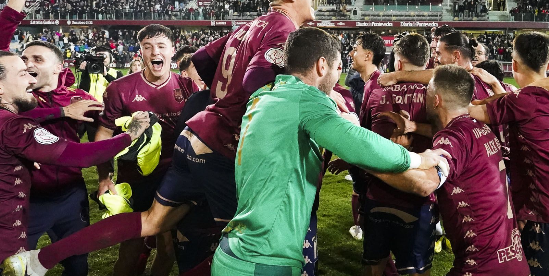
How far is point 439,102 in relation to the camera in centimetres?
298

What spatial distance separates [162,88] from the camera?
5.07 meters

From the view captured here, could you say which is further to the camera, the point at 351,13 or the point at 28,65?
the point at 351,13

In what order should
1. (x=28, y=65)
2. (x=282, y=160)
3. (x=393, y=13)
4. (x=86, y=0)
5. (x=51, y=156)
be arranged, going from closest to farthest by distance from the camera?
(x=282, y=160)
(x=51, y=156)
(x=28, y=65)
(x=393, y=13)
(x=86, y=0)

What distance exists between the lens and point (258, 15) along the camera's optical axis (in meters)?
39.8

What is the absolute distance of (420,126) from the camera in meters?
3.67

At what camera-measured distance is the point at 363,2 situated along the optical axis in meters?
42.7

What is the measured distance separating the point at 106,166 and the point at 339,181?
6.11 m

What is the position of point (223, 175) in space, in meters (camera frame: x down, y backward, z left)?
(0.24, -3.17, 0.32)

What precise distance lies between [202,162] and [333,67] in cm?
120

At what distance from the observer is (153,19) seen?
4146cm

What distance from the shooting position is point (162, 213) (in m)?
3.50

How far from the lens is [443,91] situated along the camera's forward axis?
2.95 m

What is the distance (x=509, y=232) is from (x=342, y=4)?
130 feet

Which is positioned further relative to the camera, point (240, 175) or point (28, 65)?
point (28, 65)

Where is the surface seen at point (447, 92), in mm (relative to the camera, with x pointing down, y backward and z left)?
(-276, -2938, -1042)

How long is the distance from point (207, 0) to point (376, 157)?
45.2 metres

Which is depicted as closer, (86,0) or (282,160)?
(282,160)

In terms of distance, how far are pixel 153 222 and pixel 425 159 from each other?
1.97m

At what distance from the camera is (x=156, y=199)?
3562 millimetres

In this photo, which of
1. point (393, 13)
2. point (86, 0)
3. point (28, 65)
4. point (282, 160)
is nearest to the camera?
point (282, 160)

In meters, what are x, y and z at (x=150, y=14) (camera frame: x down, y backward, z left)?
(-9.96, -41.92, 9.94)

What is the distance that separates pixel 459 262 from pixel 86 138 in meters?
10.8
